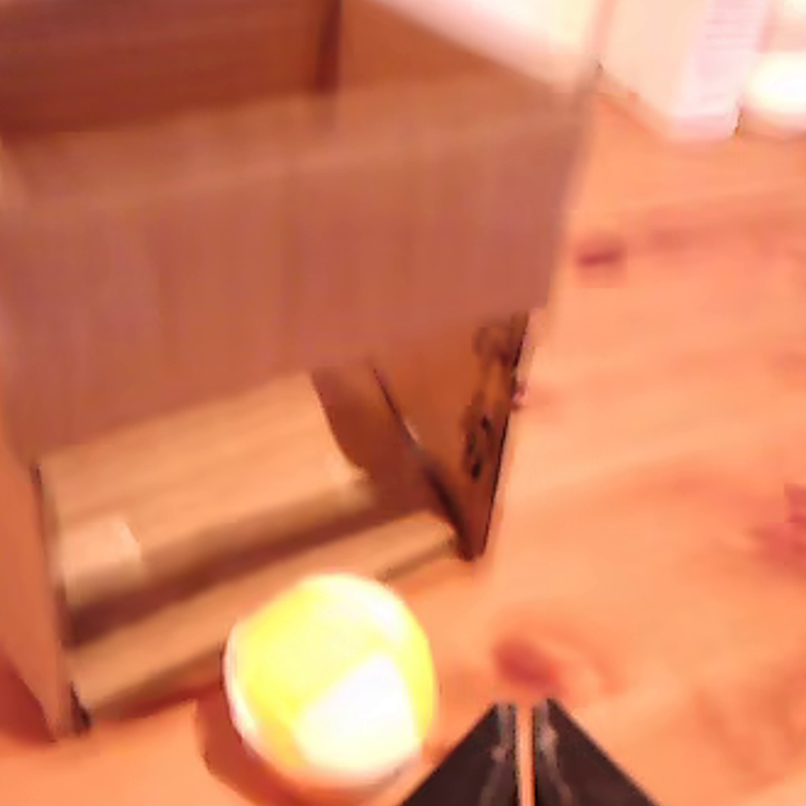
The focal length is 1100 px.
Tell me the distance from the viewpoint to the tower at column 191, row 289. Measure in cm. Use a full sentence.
The camera is separated from the tower at column 191, row 289 by 23.8 centimetres.
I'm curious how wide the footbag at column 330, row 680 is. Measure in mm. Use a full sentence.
The footbag at column 330, row 680 is roughly 58 millimetres across.
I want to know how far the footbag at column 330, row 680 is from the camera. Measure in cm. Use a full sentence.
In this image, the depth of the footbag at column 330, row 680 is roughly 29.0 centimetres.
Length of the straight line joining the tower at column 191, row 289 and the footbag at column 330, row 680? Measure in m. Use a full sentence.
From the tower at column 191, row 289 to the footbag at column 330, row 680 it is 0.109 metres.
